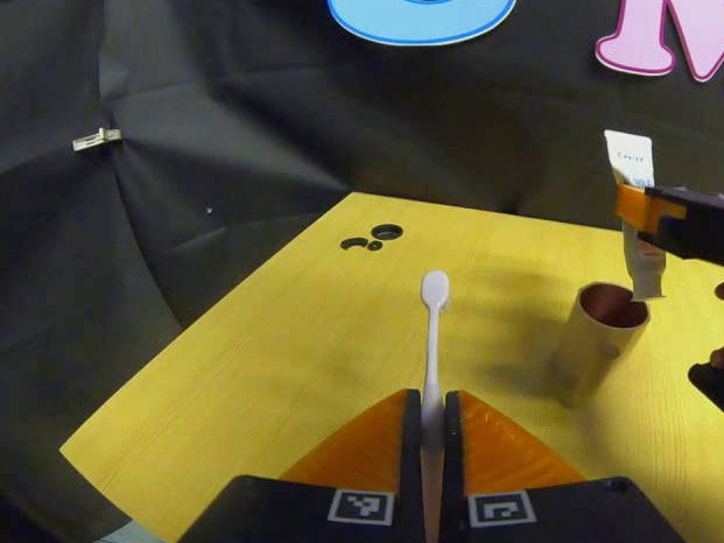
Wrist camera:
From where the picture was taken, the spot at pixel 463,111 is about 505 mm away.
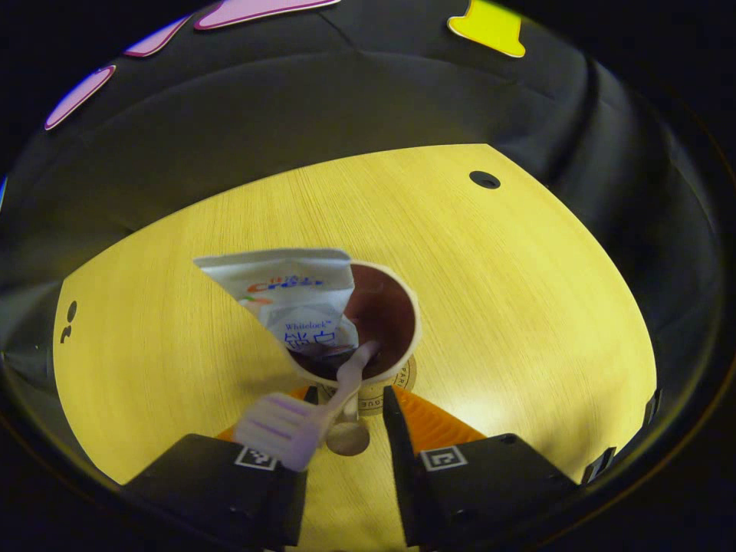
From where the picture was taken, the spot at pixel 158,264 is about 264 mm away.
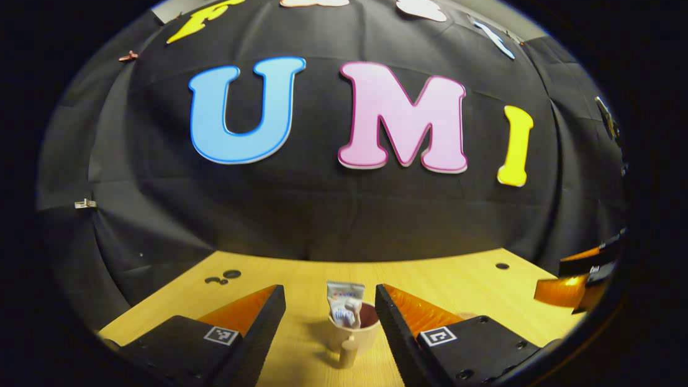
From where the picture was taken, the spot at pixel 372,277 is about 468 mm away.
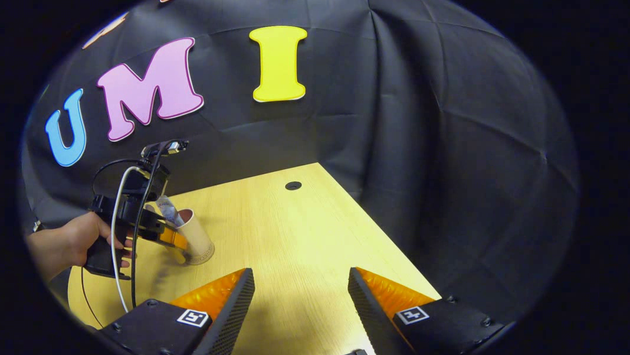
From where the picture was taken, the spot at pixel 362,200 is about 776 mm away.
